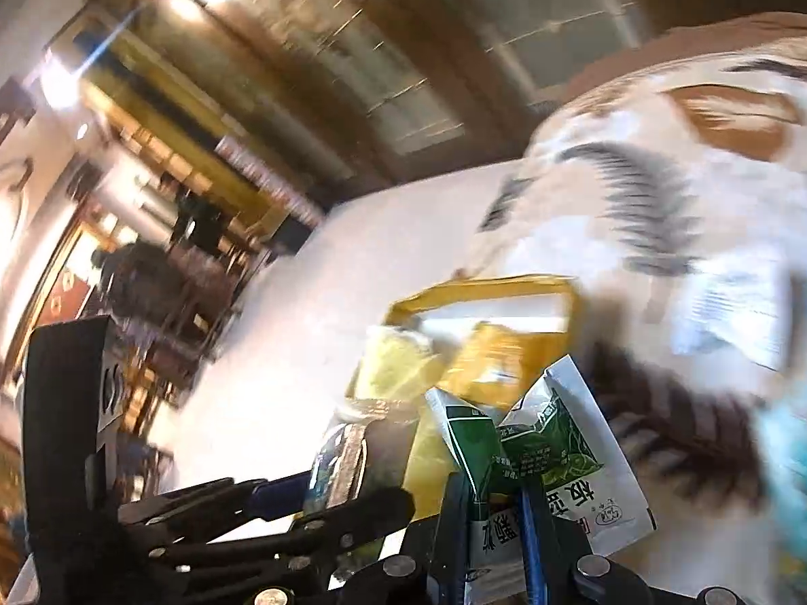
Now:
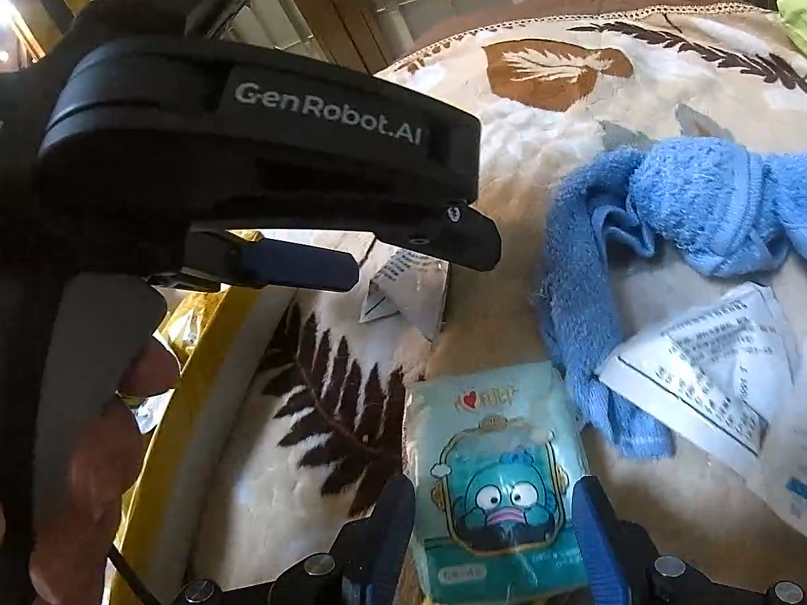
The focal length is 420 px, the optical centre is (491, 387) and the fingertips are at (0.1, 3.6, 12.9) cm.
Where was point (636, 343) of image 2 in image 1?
out of view
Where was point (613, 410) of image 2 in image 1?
out of view
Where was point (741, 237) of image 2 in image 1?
out of view
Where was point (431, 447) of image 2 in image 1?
[785, 451]
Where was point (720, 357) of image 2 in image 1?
out of view
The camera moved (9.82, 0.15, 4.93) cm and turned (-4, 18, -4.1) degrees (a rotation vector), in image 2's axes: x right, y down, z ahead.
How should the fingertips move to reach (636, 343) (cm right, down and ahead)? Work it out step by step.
Match in image 1: out of view, so can't triangulate
Depth by eye ~ 12.9 cm
Right of the camera ~ 4.7 cm
Down from the camera ~ -1.4 cm
Offset = (right, down, depth) - fingertips = (4.7, -1.4, 12.9) - (0.1, 3.6, 12.9) = (4.6, -5.0, 0.0) cm
Would the fingertips close on that exact spot? no
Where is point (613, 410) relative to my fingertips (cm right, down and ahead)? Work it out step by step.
Match in image 1: out of view, so can't triangulate
Depth by eye ~ 13.5 cm
Right of the camera = (x - centre x) * depth / focal length = (613 - 491) * 13.5 / 420 = 3.9 cm
Down from the camera = (y - centre y) * depth / focal length = (410 - 387) * 13.5 / 420 = 0.7 cm
Offset = (right, down, depth) - fingertips = (3.9, 0.7, 13.5) - (0.1, 3.6, 12.9) = (3.8, -2.9, 0.6) cm
Would the fingertips close on that exact spot? no
